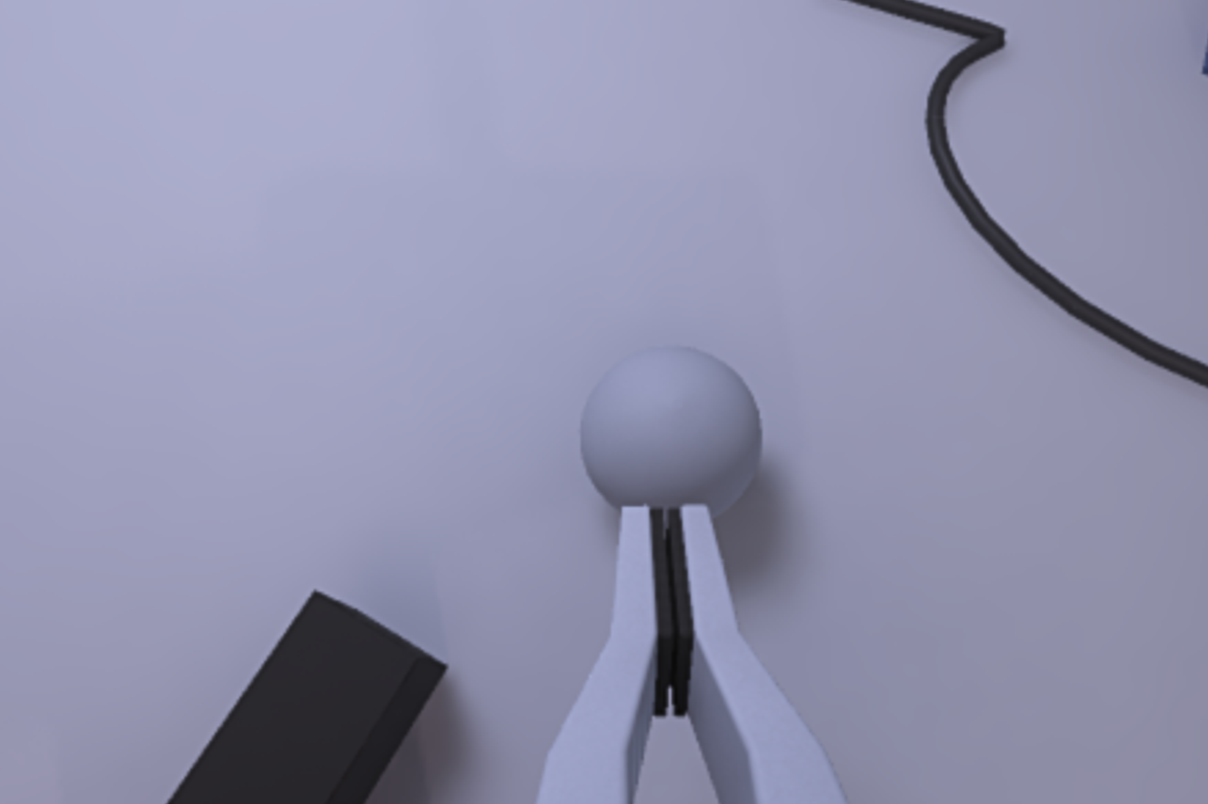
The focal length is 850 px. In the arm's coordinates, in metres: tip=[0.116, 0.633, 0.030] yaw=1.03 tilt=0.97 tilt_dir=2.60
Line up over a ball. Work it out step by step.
Ball: pixel (670, 430)
Spot straight below the gripper: (643, 603)
Error right in the image: about 0.004 m
Error up in the image: about 0.029 m
Image right, in the arm's axes = (cos(yaw), sin(yaw)) = (cos(1.03), sin(1.03)) = (0.515, 0.857)
Image up, in the arm's axes = (-sin(yaw), cos(yaw)) = (-0.857, 0.515)
Move = error right * image right + error up * image up = 0.004 * (0.515, 0.857) + 0.029 * (-0.857, 0.515) = (-0.023, 0.018) m
Goal = tip + move = (0.116, 0.633) + (-0.023, 0.018) = (0.093, 0.651) m
Distance to move = sqrt((-0.023)^2 + 0.018^2) = 0.029 m
Lined up already (within 0.02 m)? 0.029 >= 0.02, so no
